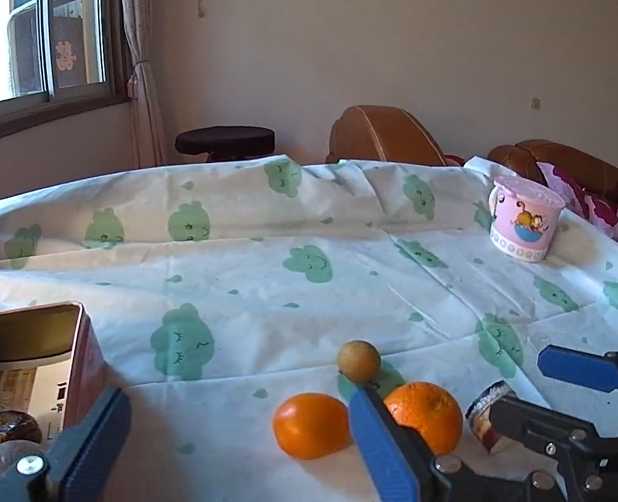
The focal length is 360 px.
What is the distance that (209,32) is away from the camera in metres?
2.071

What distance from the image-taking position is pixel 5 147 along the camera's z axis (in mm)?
981

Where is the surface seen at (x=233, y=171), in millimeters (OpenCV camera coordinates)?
(-83, -91, 397)

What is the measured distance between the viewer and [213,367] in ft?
0.677

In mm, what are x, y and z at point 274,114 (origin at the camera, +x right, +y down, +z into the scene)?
(-202, -947, 2354)

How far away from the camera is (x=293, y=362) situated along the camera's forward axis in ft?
0.716

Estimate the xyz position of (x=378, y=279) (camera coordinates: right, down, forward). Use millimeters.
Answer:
(63, 24, 316)

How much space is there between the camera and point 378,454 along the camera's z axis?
0.086m

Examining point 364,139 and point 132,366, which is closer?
point 132,366

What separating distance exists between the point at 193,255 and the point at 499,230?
369 mm

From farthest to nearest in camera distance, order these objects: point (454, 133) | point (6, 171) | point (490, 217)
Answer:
point (454, 133), point (6, 171), point (490, 217)

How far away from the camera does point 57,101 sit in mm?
1341

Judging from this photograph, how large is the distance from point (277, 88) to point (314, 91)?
0.252 meters

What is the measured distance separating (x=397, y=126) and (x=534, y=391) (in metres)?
1.338

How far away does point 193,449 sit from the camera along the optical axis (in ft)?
0.498

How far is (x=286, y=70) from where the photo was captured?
7.279 ft

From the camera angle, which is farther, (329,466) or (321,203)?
(321,203)

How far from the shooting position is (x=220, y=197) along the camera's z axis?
1.236ft

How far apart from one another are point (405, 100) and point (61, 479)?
8.589ft

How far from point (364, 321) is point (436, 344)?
0.187 feet

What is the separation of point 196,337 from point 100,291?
10.1cm

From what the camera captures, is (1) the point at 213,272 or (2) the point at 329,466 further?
(1) the point at 213,272

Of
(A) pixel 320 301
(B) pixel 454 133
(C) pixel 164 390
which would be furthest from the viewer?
(B) pixel 454 133
